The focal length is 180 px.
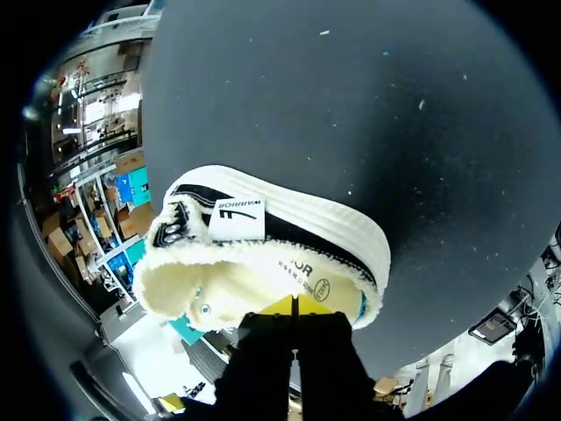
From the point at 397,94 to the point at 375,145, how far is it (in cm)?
3.5

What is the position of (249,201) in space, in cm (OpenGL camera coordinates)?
(-2.8, 1.5, -11.7)

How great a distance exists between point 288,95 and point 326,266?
11.2cm

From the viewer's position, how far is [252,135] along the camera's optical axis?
13.7 cm

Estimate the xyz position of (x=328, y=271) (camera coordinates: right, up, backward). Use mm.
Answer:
(18, -23, -88)

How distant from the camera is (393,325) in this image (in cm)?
13.9

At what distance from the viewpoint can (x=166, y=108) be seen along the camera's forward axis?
200 millimetres

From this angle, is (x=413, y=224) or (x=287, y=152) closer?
(x=413, y=224)

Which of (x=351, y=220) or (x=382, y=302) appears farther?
(x=382, y=302)

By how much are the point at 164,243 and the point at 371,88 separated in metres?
0.149

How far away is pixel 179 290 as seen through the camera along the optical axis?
0.385 feet

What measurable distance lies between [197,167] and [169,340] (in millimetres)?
3851

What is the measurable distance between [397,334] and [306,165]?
0.182 metres

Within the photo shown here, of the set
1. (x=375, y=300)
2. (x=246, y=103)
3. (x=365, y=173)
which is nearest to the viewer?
(x=375, y=300)

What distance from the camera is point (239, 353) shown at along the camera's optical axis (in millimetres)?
54

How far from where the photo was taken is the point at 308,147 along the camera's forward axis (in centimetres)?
11.6

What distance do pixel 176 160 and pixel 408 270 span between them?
0.319 metres

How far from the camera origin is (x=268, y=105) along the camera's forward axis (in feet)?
0.380

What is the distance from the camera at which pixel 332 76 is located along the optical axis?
0.273ft

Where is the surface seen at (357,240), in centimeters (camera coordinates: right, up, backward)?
(3.5, -0.9, -9.6)

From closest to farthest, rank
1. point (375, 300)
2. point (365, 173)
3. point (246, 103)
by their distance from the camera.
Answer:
point (375, 300)
point (365, 173)
point (246, 103)

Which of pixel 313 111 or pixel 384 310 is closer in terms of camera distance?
pixel 313 111

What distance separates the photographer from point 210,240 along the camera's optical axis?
0.094 meters
